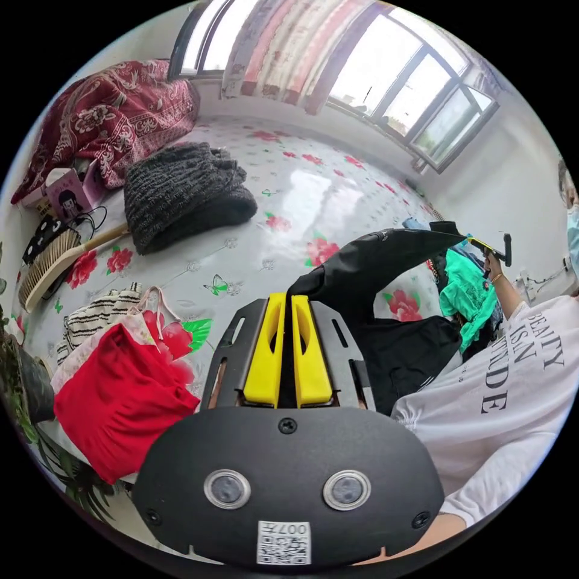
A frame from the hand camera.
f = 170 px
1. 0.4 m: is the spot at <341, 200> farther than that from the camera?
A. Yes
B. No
A
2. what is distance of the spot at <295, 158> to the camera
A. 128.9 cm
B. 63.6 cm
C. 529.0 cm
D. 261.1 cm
B
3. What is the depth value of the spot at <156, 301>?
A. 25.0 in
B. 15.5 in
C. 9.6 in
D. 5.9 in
C
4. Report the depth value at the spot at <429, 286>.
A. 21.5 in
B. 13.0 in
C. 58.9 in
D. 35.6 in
A
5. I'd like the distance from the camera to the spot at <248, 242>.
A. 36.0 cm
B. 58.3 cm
A
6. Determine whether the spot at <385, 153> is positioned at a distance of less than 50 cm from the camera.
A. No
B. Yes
A
